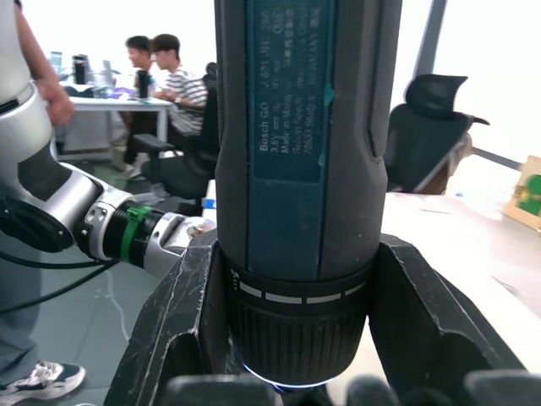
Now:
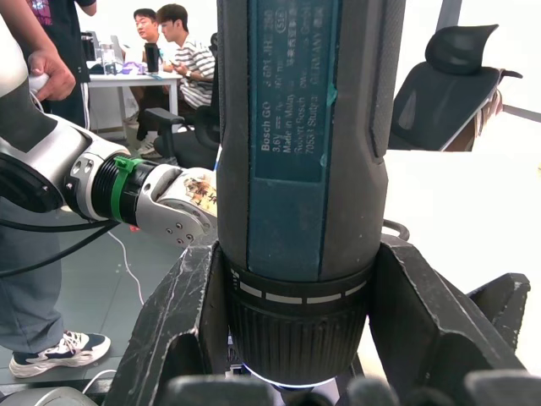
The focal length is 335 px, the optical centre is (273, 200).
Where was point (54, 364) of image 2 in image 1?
[24, 397]
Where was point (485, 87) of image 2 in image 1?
[457, 131]
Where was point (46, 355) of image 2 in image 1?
[17, 387]
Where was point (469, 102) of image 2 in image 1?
[443, 144]
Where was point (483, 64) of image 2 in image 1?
[455, 110]
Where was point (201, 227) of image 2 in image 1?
hidden
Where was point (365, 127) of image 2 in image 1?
on the gripper
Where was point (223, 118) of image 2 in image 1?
on the gripper
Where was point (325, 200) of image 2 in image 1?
on the gripper
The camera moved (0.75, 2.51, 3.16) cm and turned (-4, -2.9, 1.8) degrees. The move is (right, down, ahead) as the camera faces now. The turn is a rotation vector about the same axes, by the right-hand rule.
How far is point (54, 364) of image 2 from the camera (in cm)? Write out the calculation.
Same point in image 1: (24, 397)
Lens distortion: small
With the camera's turn undone = (24, 397) rotated by (4, 2.9, -1.8) degrees = (63, 368)
Disparity in x = 63 − 54 = 9 px, too small to triangulate
Depth by eye ≈ 93.8 cm
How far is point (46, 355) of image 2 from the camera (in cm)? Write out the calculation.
Same point in image 1: (17, 387)
Lens distortion: small
With the camera's turn undone = (17, 387) rotated by (4, 2.9, -1.8) degrees = (56, 359)
Disparity in x = 56 − 46 = 10 px
Pixels from centre = 56 − 273 = -217 px
Depth = (focal length × move right − pixels from centre × move ahead) ÷ disparity = (335 × 0.75 − (-217) × 3.16) ÷ 10 = (251.25 − (-685.72)) ÷ 10 = 936.97 ÷ 10 = 93.7 cm
